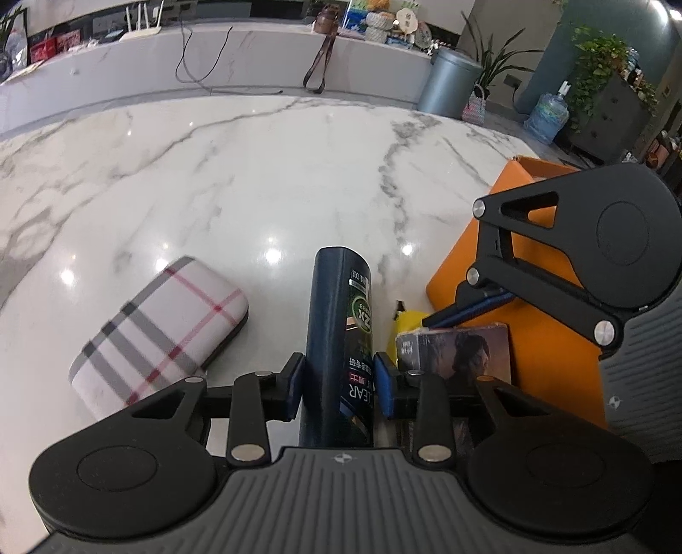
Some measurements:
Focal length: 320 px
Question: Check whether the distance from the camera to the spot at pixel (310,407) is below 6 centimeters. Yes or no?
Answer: No

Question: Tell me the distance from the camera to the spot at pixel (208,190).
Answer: 23.4 centimeters

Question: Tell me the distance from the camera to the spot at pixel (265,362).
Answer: 16.7 centimeters

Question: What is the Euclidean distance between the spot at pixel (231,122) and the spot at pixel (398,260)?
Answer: 24.1 centimeters

